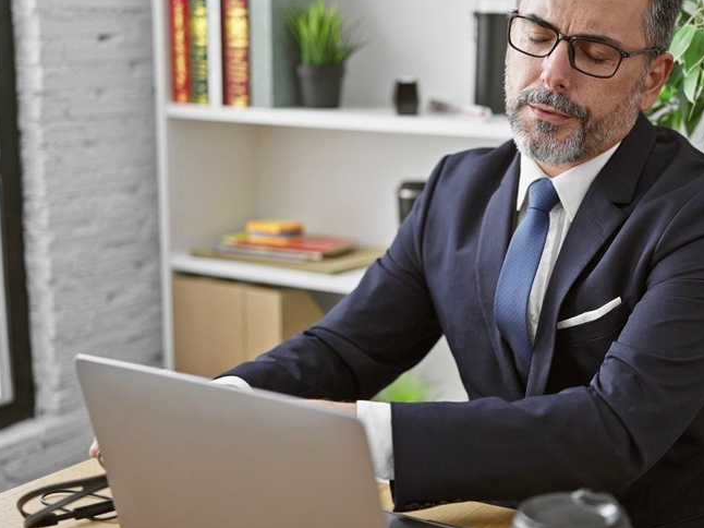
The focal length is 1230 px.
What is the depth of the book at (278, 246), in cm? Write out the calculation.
Opposite edges: (217, 244), (357, 248)
Physical size ≈ 33.7 cm
Apparent size = sqrt((357 - 217)^2 + (248 - 244)^2) = 140 px
Depth = focal length * physical size / apparent size = 1230 * 33.7 / 140 = 296.1 cm
